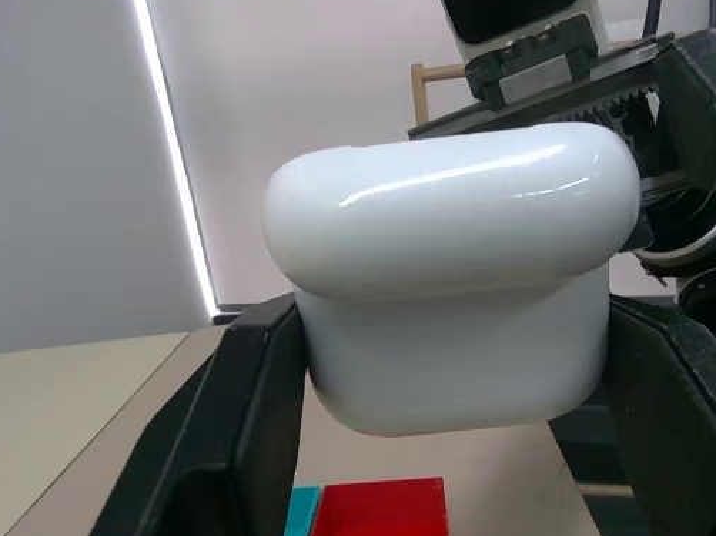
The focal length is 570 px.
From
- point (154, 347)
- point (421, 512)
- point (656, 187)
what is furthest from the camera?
point (154, 347)

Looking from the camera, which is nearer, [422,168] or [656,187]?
[422,168]

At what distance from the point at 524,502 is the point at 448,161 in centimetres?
31.4

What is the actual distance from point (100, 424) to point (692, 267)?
527 millimetres

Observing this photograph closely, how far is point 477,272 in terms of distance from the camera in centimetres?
7.6

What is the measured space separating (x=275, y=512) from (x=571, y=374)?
0.049m

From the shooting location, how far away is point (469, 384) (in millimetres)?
90

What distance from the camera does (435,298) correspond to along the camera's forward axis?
0.085 m

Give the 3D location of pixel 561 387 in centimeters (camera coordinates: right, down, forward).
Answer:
(3.3, 1.9, 8.8)

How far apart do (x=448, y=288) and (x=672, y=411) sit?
0.033 meters

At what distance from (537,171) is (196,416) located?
0.053 metres

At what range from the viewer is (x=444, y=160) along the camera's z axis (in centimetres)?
7.6

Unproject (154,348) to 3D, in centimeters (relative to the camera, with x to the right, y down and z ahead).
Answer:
(-26.1, 10.5, 74.3)

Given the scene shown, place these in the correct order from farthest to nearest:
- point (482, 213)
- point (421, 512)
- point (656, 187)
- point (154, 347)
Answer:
point (154, 347) → point (421, 512) → point (656, 187) → point (482, 213)

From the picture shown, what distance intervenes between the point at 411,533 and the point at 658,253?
212 millimetres

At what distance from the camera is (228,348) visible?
0.269 feet

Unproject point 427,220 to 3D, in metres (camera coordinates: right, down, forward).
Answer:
(0.009, -0.006, 0.074)

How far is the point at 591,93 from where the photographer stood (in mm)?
135

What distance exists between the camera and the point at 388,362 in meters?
0.090

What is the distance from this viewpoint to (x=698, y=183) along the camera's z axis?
0.324 ft

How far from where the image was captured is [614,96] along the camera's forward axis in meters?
0.133

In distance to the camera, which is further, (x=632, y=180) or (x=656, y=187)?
(x=656, y=187)
